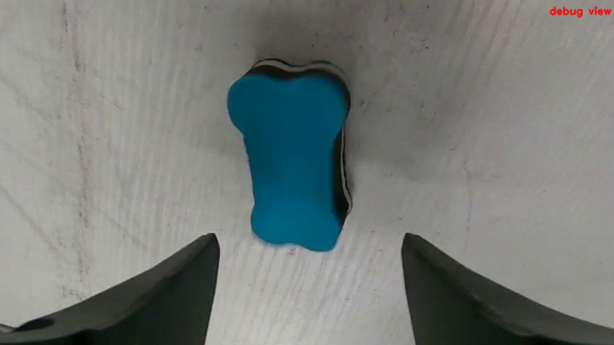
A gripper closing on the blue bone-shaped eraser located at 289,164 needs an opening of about 1.4 inches.
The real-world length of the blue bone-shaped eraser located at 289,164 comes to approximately 2.8 inches.
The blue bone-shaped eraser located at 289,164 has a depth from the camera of 6.2 inches.
